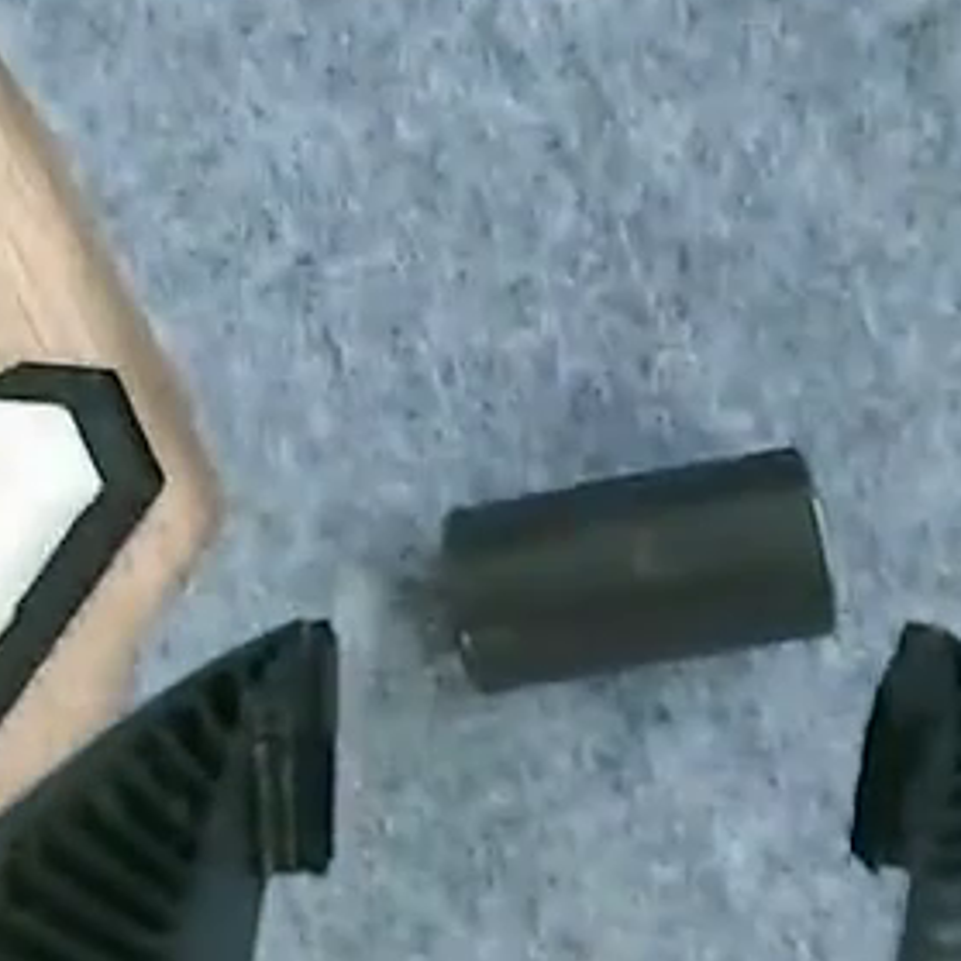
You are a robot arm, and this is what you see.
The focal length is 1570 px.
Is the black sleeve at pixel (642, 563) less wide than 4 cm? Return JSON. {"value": true}
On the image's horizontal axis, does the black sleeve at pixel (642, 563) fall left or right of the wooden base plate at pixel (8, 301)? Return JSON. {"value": "right"}
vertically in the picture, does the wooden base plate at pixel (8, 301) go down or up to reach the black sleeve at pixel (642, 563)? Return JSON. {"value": "down"}
